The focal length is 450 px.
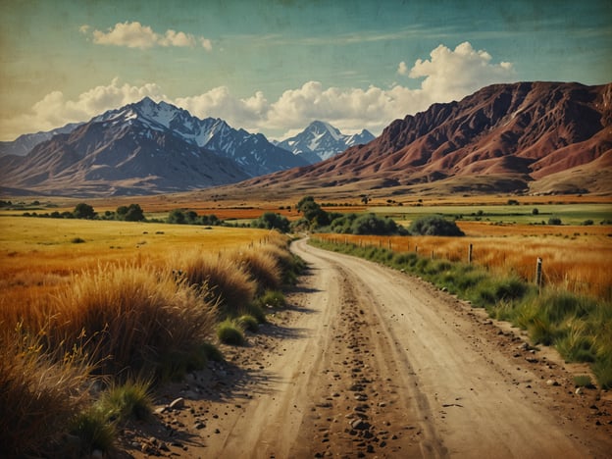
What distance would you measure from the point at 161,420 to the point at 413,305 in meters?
12.3

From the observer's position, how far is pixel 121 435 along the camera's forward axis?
5.91 m

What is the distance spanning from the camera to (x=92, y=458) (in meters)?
5.04

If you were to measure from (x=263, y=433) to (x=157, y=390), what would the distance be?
7.17 feet

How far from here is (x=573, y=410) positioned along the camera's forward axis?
23.5 ft

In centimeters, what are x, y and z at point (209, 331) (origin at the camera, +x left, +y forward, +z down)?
(214, 988, 225)

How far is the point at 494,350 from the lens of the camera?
10.8 meters

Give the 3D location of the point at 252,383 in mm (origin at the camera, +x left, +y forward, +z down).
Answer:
(1044, 8719, 3016)

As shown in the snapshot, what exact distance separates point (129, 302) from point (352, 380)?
449cm

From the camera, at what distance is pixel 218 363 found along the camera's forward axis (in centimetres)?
966

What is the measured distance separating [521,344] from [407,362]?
3.35m

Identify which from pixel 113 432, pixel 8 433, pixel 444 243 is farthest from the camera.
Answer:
pixel 444 243

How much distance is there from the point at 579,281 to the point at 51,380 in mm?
16475

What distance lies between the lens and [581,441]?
612 cm

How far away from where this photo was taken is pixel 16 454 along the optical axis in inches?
178

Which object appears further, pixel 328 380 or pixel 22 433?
pixel 328 380

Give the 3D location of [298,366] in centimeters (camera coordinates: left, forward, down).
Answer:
(16, 985, 302)

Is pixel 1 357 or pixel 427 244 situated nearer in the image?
pixel 1 357

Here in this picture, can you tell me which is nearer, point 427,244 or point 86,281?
point 86,281

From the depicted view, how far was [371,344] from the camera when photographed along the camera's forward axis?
37.8 feet

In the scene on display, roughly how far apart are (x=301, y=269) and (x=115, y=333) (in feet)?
80.2

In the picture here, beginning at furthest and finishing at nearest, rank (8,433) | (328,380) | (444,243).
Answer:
1. (444,243)
2. (328,380)
3. (8,433)

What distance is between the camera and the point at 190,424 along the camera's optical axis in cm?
670
